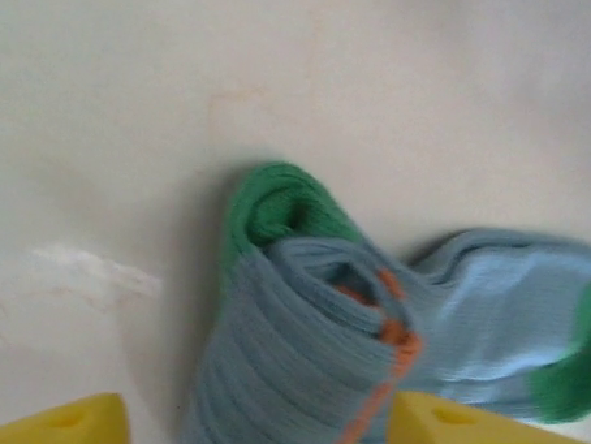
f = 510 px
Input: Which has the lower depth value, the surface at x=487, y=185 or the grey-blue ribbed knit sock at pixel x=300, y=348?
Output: The grey-blue ribbed knit sock at pixel x=300, y=348 is nearer the lens.
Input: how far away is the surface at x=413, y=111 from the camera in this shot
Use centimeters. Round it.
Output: Around 14 cm.
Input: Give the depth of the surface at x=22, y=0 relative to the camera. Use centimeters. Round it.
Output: 9 cm from the camera.
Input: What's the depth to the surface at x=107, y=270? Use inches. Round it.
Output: Its depth is about 5 in.
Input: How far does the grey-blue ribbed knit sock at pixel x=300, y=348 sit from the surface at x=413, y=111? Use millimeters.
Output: Close to 70 mm.
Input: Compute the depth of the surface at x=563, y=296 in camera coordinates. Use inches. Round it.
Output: 8 in, roughly.
